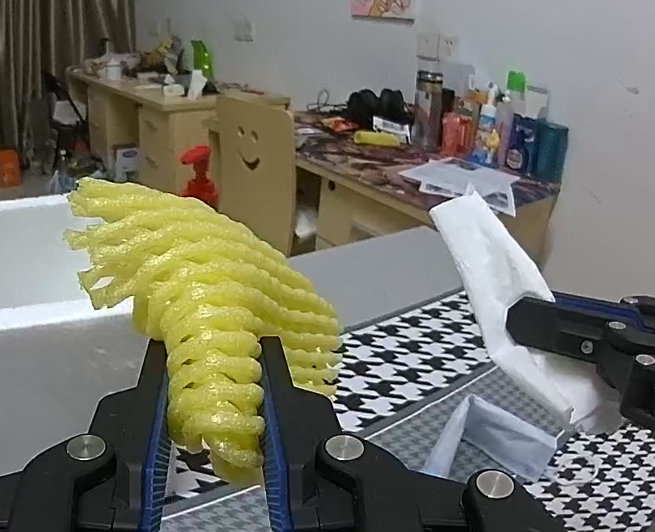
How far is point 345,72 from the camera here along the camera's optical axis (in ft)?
5.801

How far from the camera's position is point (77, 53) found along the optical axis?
10.154ft

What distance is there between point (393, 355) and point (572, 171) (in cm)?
99.0

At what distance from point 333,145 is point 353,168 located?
200 millimetres

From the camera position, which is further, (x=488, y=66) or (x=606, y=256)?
(x=488, y=66)

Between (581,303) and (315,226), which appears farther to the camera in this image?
(315,226)

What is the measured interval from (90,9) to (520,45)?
3174 millimetres

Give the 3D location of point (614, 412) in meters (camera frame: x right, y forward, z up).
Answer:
(0.129, 0.187, -0.065)

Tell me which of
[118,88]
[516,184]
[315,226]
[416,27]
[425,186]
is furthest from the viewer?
[118,88]

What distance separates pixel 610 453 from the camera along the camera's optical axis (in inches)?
14.89

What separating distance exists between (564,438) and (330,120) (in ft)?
4.074

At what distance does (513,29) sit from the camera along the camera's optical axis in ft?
4.007

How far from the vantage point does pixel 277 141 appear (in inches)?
46.41

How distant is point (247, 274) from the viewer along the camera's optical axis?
0.120 m

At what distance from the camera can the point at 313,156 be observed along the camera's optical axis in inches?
45.65

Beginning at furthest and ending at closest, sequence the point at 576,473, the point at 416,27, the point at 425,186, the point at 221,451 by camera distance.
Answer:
the point at 416,27 → the point at 425,186 → the point at 576,473 → the point at 221,451

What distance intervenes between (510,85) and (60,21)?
3.204 meters

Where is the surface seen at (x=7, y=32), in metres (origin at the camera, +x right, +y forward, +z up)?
(-2.174, 2.672, 1.641)

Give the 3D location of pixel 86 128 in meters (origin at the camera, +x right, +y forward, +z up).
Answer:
(-1.473, 2.735, 0.848)

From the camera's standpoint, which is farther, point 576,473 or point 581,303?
point 576,473

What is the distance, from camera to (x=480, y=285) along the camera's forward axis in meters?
0.204

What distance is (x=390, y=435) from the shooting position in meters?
0.389

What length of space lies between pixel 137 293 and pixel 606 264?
52.57 inches
